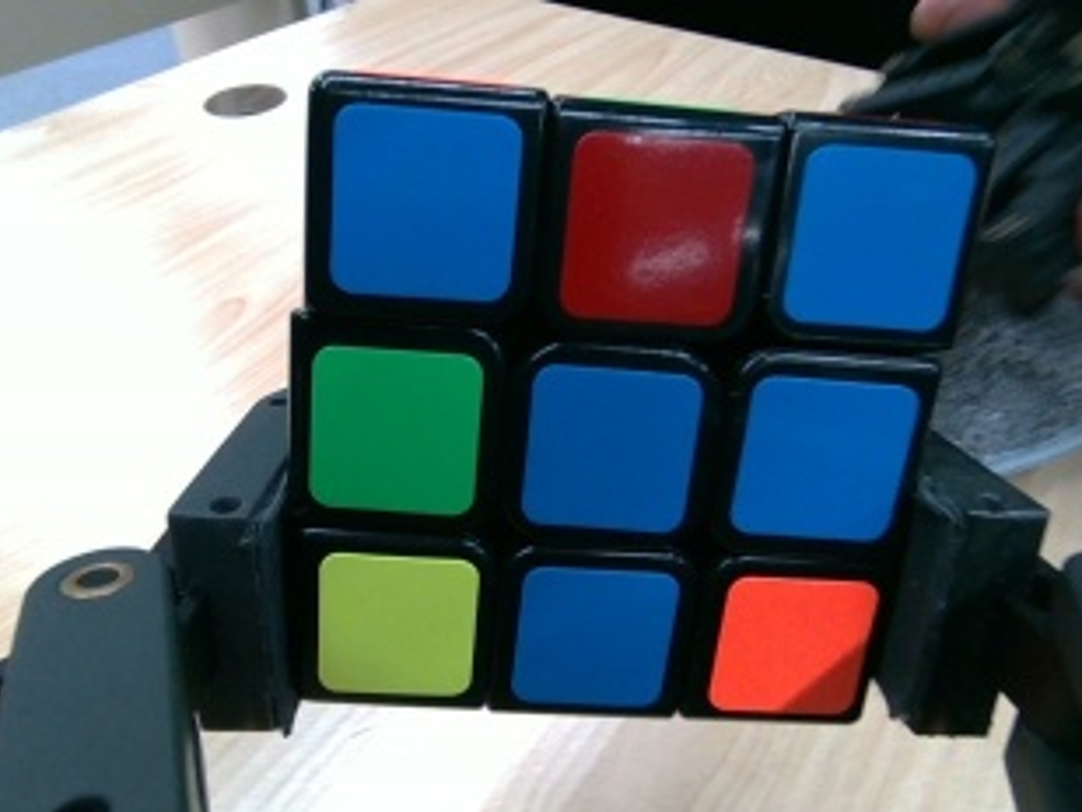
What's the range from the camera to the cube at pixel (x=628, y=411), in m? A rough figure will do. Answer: 0.08 m
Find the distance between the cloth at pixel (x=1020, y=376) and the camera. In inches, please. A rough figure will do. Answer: 9 in
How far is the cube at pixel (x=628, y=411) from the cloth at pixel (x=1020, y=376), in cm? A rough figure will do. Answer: 23 cm
